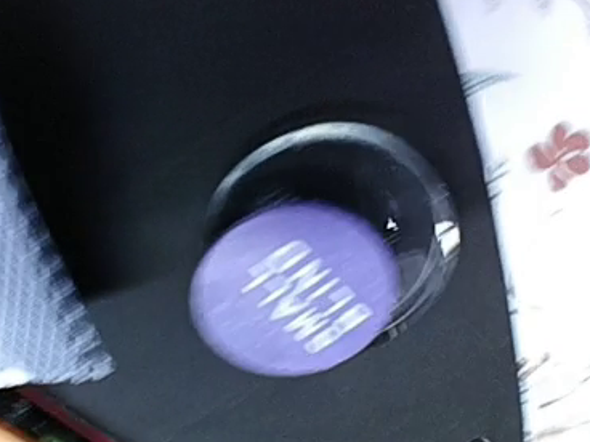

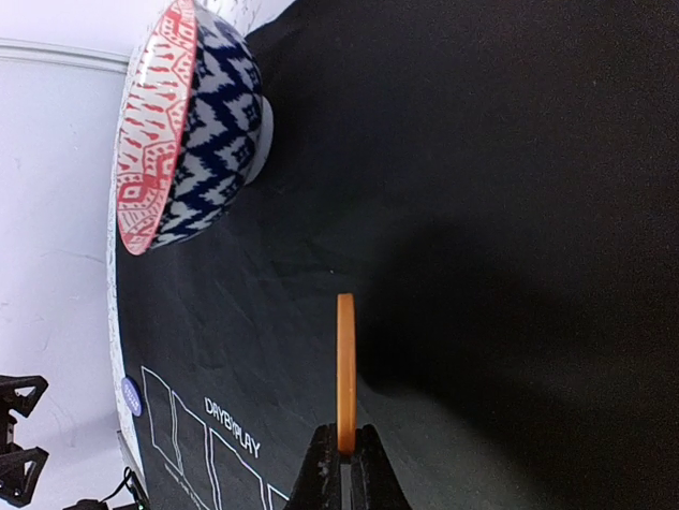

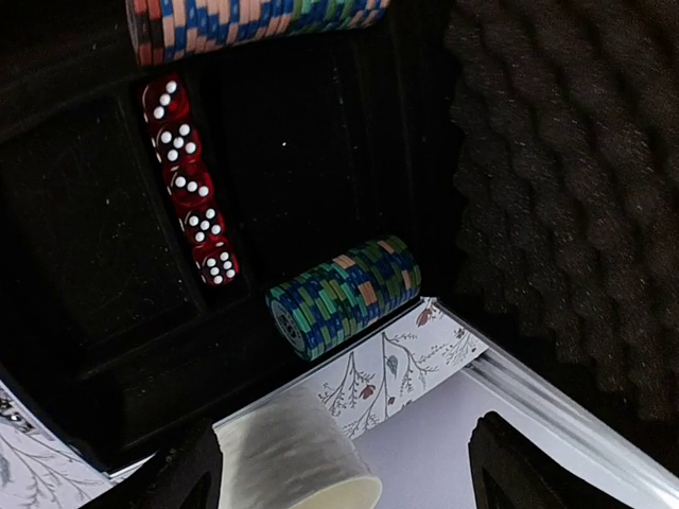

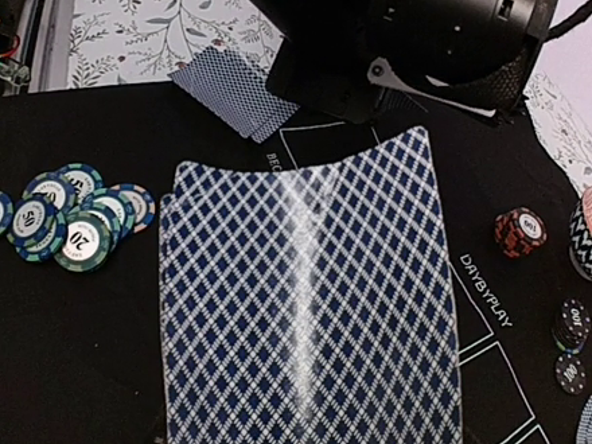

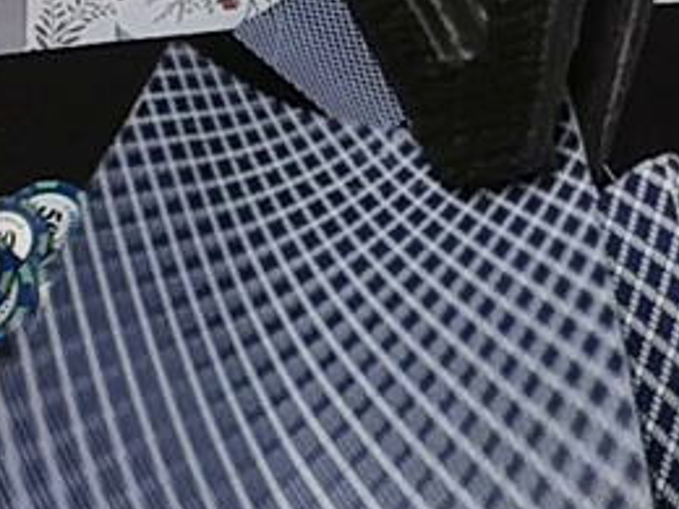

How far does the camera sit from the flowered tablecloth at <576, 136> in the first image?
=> about 129 millimeters
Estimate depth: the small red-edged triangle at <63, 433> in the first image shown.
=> about 157 millimeters
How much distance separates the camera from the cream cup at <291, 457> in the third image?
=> about 142 millimeters
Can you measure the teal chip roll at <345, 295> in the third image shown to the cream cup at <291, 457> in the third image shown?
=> about 78 millimeters
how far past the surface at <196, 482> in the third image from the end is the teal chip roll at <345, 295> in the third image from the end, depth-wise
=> about 85 millimeters
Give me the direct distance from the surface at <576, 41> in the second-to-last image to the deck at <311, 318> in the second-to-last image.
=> about 740 millimeters
